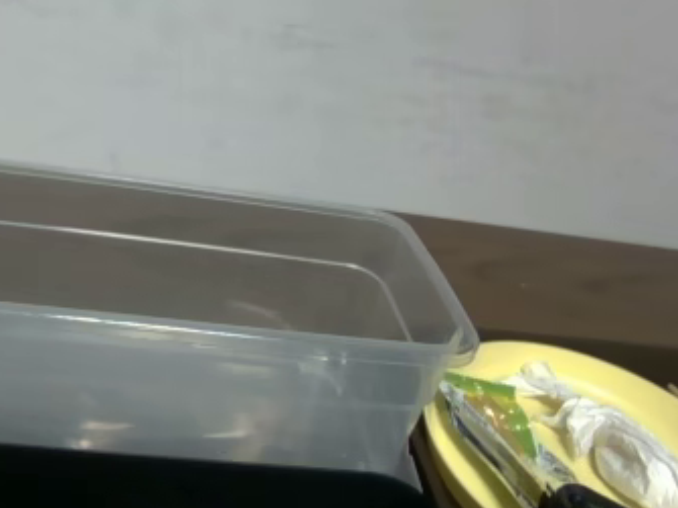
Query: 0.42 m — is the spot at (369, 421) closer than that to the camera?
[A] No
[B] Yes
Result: [B] Yes
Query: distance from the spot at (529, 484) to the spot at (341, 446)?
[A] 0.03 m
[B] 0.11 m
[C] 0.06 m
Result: [B] 0.11 m
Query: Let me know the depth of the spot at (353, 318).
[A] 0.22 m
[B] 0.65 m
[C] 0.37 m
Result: [C] 0.37 m
